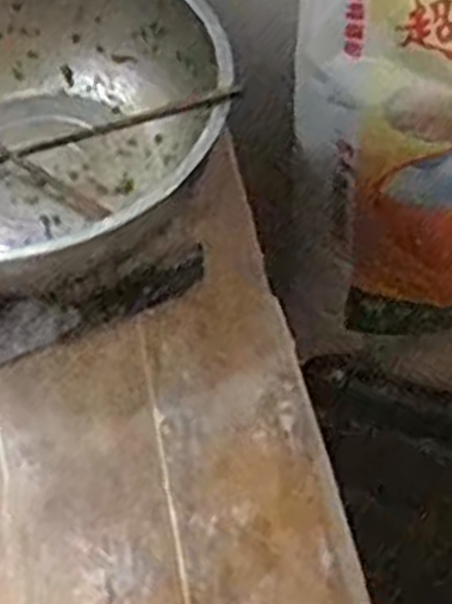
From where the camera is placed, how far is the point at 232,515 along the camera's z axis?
0.612 metres

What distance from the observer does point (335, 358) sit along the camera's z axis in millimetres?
1114

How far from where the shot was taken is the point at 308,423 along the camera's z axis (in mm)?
664

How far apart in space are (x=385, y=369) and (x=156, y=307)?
0.484 meters

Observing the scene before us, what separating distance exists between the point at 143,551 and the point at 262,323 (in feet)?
0.577

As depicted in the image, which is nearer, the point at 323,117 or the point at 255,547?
the point at 255,547

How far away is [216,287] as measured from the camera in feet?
2.275

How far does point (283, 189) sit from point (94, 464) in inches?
17.70

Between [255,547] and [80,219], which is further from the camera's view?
[80,219]

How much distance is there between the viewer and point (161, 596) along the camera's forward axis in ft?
1.941

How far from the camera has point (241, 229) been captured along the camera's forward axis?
720mm

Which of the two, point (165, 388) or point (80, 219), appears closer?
point (165, 388)

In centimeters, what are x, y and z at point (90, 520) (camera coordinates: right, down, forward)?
(-8.2, 13.3, 61.5)

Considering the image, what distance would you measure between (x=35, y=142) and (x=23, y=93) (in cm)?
10.7

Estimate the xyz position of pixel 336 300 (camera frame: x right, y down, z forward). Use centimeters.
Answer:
(12.0, -0.2, 105.0)

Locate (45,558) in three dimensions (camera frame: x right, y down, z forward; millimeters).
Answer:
(-107, 153, 605)

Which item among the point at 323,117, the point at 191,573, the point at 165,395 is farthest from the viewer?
the point at 323,117

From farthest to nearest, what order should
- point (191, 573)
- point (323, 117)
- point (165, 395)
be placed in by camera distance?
point (323, 117), point (165, 395), point (191, 573)

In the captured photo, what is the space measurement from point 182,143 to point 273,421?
0.248 metres

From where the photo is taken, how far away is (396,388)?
1.130 meters

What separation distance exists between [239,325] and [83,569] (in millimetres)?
190

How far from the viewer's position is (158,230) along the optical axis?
689 mm

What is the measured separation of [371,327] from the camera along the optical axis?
1.061m
